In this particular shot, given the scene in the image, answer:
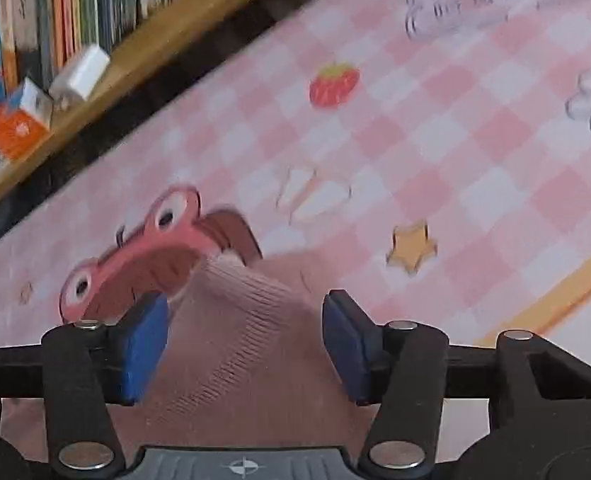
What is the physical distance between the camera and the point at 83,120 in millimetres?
444

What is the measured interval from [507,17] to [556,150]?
0.348ft

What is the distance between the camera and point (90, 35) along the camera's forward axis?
45.0 centimetres

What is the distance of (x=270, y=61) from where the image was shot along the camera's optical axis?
38.5 centimetres

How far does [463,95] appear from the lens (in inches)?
10.74

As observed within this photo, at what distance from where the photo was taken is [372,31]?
0.341 metres

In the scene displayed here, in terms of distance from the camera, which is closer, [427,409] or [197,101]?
[427,409]

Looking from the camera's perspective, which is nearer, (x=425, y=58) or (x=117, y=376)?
(x=117, y=376)

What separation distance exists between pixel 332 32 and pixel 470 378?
32.3cm

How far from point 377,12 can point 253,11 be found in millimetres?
241

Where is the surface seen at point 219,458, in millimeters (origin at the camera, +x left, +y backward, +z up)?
(9, -59, -26)

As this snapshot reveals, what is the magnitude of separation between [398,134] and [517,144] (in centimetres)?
7.0

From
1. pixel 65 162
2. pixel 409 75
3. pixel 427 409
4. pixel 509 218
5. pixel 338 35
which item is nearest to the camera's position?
pixel 427 409

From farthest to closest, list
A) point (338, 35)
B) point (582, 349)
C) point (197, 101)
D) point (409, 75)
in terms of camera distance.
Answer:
point (197, 101), point (338, 35), point (409, 75), point (582, 349)

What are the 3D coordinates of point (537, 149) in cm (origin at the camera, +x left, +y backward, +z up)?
(-11.8, -23.5, 4.0)

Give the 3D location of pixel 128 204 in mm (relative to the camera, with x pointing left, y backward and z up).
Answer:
(127, -387, 25)

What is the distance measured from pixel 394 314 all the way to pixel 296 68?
20.6cm

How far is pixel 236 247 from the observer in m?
0.307

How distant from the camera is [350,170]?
29.1cm

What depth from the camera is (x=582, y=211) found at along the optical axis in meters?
0.209

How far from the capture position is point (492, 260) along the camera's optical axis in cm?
22.2

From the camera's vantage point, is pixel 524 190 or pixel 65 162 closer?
pixel 524 190

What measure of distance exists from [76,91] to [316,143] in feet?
0.796
